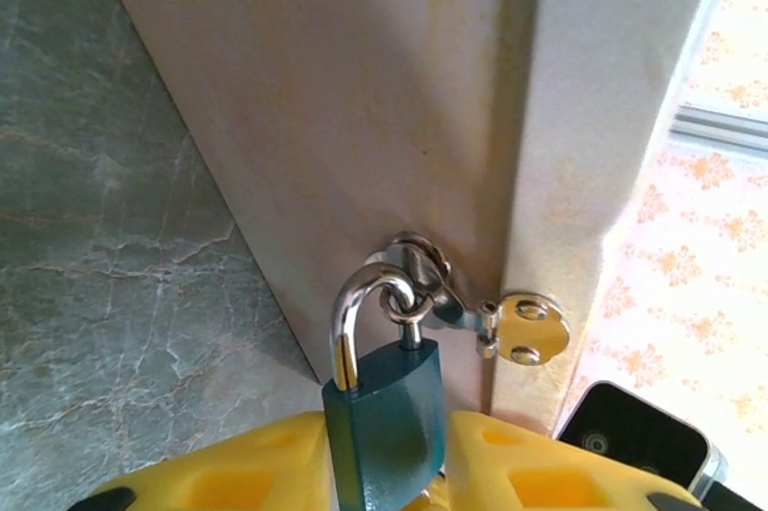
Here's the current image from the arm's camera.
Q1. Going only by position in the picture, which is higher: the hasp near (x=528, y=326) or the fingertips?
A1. the hasp near (x=528, y=326)

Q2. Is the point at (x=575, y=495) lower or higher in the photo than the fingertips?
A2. lower

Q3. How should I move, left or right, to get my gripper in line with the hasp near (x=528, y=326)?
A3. right

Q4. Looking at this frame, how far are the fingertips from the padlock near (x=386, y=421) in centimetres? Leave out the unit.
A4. 1.1

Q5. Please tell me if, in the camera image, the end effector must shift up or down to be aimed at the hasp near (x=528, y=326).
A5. up

